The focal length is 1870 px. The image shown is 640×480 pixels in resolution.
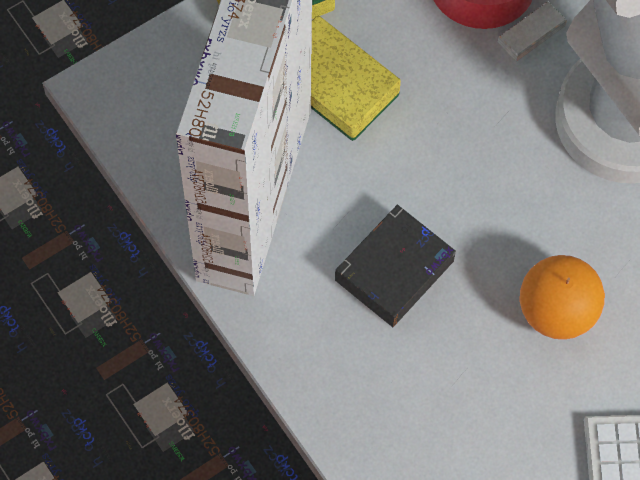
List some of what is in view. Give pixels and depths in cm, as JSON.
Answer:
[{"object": "sponge", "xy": [347, 81], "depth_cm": 184.2}, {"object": "box", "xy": [244, 135], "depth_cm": 149.5}]

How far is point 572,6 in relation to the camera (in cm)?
191.3

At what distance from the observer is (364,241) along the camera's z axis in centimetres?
177.7

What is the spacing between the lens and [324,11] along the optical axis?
189.9 cm

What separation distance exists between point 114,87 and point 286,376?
0.35m

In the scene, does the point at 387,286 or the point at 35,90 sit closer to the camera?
the point at 387,286

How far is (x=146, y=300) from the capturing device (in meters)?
2.52

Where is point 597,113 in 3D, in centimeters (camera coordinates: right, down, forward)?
(26.8, -12.2, 180.7)

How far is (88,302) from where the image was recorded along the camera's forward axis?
2.52 metres

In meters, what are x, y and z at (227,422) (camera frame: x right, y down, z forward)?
(-0.121, 0.239, 2.456)

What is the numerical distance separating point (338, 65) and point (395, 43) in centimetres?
7.8

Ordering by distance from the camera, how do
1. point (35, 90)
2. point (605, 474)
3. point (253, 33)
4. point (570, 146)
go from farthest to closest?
point (35, 90), point (570, 146), point (605, 474), point (253, 33)

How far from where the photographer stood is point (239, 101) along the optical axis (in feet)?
4.94

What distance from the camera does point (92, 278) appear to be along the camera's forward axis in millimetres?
2533

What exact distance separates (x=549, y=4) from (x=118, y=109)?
1.467ft

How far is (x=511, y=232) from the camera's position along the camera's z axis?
1.81 metres

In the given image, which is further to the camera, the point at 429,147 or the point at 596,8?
the point at 429,147

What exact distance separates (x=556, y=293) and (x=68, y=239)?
101.1 cm
